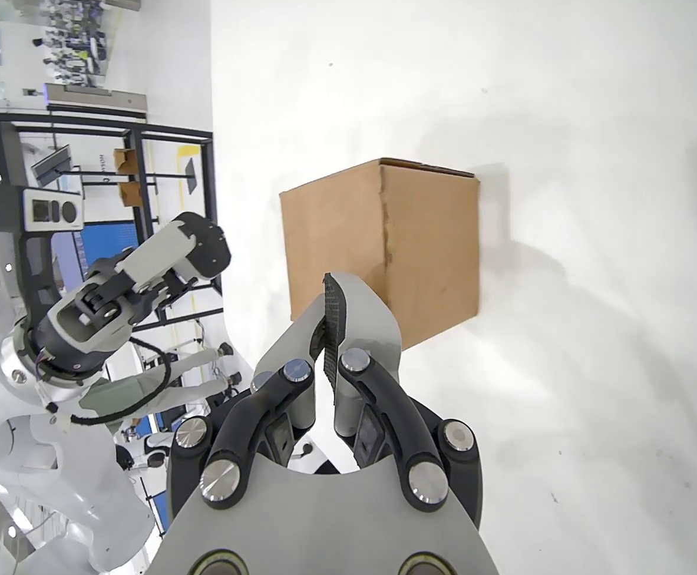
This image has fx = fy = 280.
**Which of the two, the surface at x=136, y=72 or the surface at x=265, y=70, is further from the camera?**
The surface at x=136, y=72.

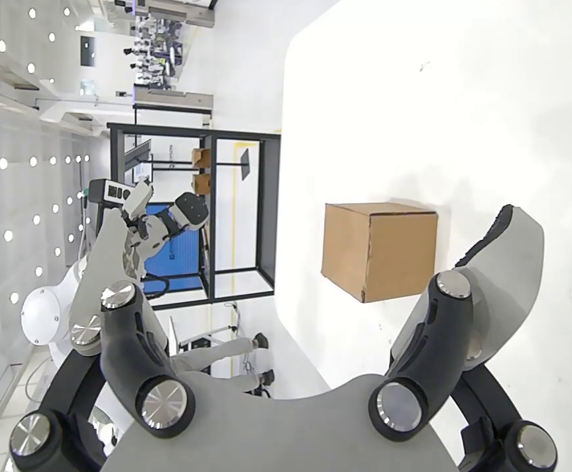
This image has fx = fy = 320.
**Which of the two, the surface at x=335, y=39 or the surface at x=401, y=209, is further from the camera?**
The surface at x=335, y=39.

